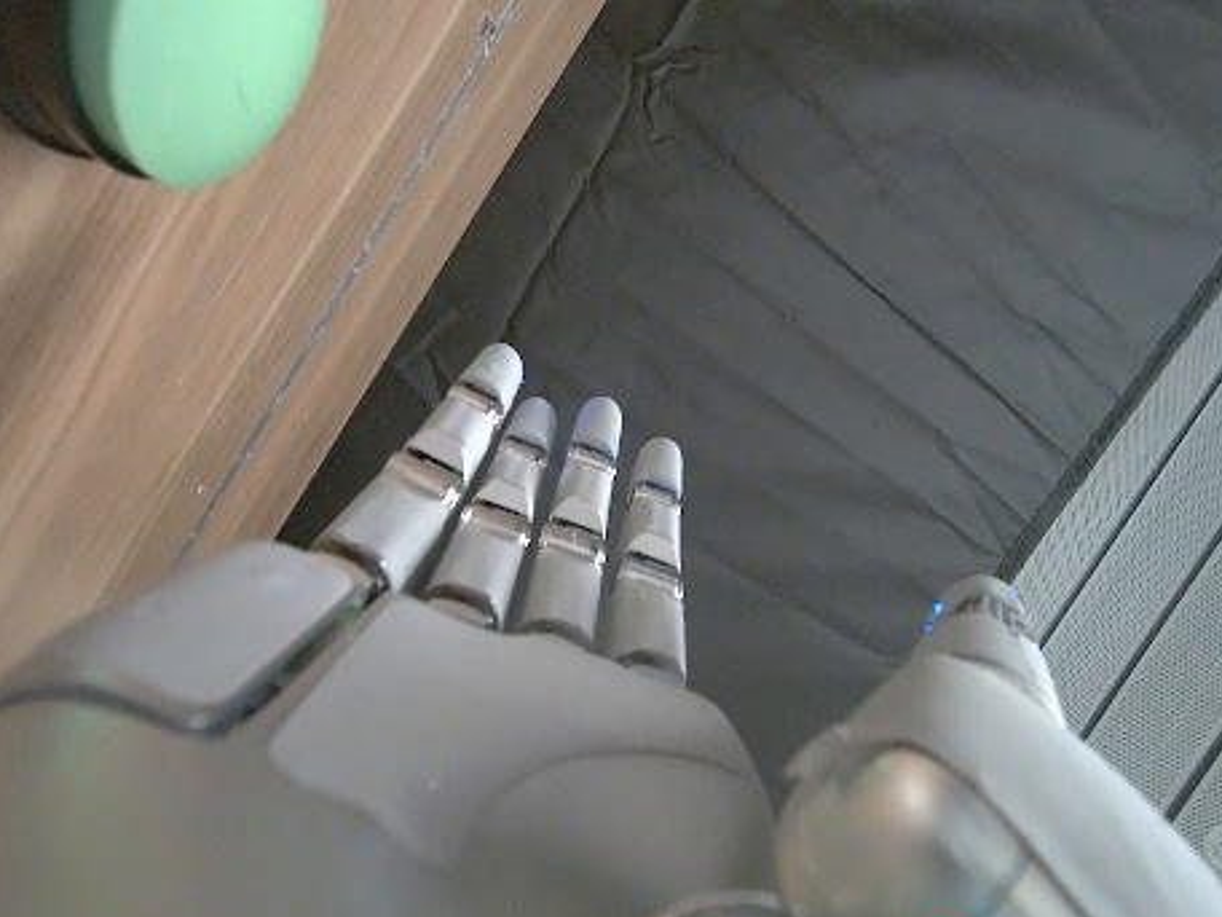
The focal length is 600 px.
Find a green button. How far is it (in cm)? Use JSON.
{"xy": [188, 65], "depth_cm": 12.1}
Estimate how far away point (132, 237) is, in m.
0.192
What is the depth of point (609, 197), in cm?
67.1
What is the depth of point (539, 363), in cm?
69.3
